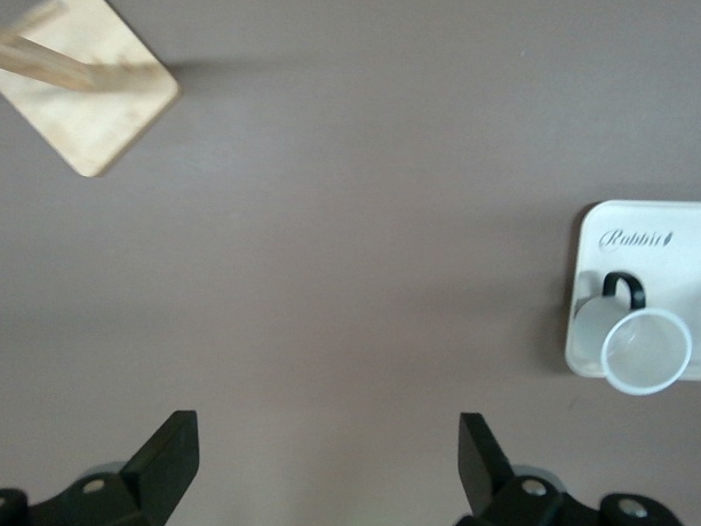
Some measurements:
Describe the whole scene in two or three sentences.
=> A mostly empty grey surface is seen from a camera above it, with the two black fingers of a gripper at the bottom. On the right, a white cup with a dark handle rests on a white, rounded-corner object with writing on it. In the upper left is part of a light wooden object with a square base and an upright post.
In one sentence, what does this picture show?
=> A white cup with a black handle and a wooden stand sit on a grey surface, with a black gripper at the bottom edge of the view.
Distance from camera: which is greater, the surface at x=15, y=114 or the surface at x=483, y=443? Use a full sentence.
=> For the surface at x=15, y=114 versus the surface at x=483, y=443, the deeper object is the surface at x=15, y=114.
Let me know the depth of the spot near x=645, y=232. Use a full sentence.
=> The z-distance from the camera to the spot near x=645, y=232 is 529mm.
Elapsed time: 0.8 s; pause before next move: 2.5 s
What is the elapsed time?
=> The elapsed time is 0.8 s.
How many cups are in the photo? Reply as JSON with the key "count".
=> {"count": 1}
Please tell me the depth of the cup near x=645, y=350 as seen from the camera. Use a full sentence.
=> The z-distance from the camera to the cup near x=645, y=350 is 536mm.
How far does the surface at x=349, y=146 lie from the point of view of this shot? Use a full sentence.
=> The camera depth at the surface at x=349, y=146 is 523mm.
